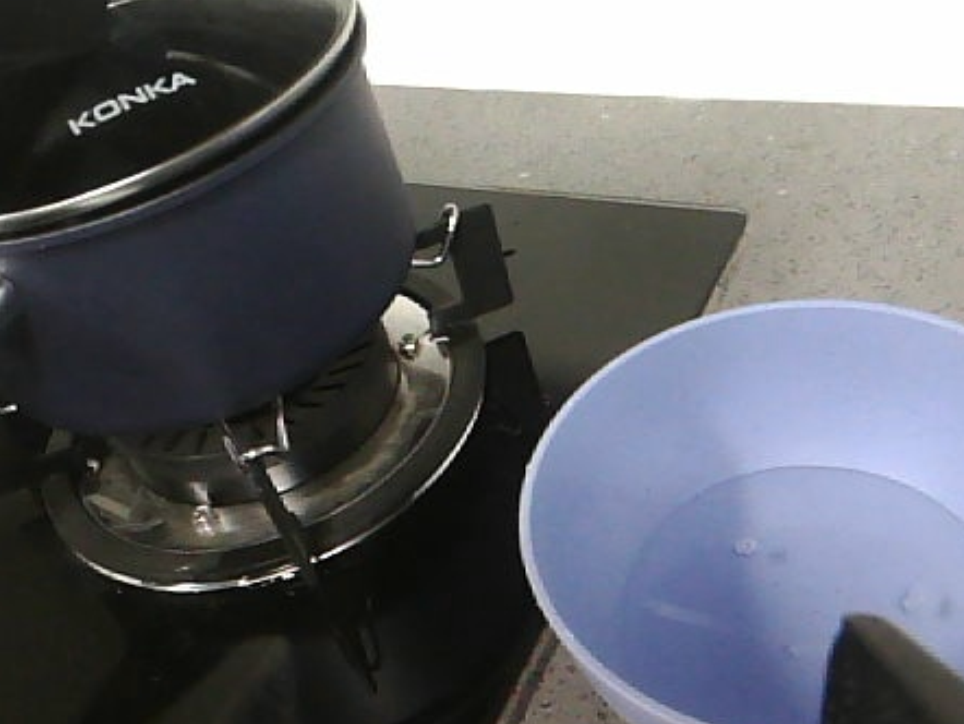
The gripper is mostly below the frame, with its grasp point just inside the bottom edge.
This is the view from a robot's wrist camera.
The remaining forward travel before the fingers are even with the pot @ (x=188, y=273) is 19.0 cm.
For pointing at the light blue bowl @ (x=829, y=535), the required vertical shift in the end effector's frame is down.
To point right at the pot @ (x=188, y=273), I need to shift 10.0 cm to the left and 0.4 cm up.
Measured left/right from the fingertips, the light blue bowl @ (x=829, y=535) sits 8.5 cm to the right.
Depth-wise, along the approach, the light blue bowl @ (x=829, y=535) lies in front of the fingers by 20.0 cm.
